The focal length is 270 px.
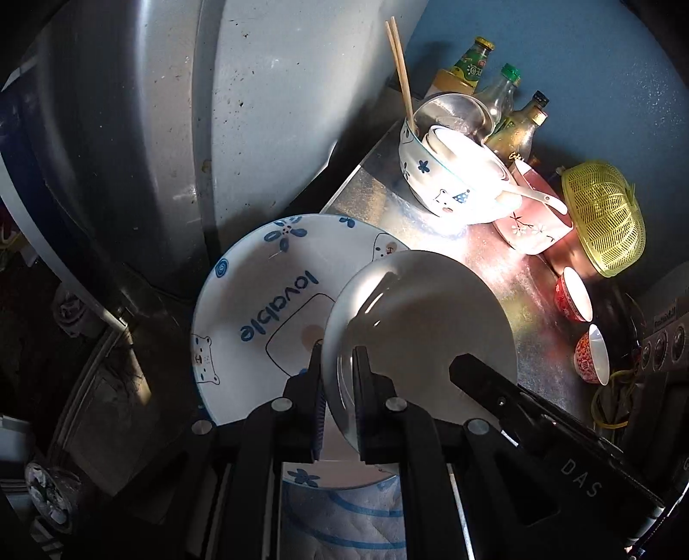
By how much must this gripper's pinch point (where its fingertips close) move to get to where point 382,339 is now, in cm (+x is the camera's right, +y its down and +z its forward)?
(2.1, -0.6, 1.1)

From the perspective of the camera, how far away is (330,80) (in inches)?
8.23

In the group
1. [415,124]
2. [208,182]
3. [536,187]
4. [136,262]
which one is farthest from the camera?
[536,187]

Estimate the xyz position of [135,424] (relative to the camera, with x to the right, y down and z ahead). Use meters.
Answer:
(-0.743, 0.491, 0.627)

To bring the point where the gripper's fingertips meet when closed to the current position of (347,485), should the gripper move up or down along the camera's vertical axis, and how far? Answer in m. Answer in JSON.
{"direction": "down", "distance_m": 0.075}

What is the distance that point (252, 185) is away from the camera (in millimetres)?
212

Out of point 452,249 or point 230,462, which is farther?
point 452,249

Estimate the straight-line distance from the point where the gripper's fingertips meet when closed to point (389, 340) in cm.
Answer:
2.8

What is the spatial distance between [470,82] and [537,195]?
24.5cm

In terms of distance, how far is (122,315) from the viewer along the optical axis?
732mm

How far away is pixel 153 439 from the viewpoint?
63.5 cm

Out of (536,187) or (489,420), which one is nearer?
(489,420)

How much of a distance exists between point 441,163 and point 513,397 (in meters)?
0.24

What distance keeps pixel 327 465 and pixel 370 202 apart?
0.28 meters

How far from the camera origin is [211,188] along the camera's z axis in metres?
0.16

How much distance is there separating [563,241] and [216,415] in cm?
56.8

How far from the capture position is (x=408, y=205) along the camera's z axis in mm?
338

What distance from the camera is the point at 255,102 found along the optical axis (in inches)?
5.51

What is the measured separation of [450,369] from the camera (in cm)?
13.3

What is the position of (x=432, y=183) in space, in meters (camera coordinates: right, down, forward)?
(0.100, -0.118, 0.274)

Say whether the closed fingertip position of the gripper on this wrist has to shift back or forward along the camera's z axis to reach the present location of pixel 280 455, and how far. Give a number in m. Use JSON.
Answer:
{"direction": "back", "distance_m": 0.067}

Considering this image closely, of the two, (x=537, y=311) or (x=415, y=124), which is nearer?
(x=415, y=124)

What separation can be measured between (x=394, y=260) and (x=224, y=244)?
16.8 centimetres

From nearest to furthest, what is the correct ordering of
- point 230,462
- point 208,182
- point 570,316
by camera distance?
1. point 230,462
2. point 208,182
3. point 570,316

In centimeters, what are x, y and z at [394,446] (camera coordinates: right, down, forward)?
(1.4, 4.4, 6.3)

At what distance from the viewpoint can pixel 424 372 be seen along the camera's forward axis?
0.464 feet

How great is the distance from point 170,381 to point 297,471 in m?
0.90
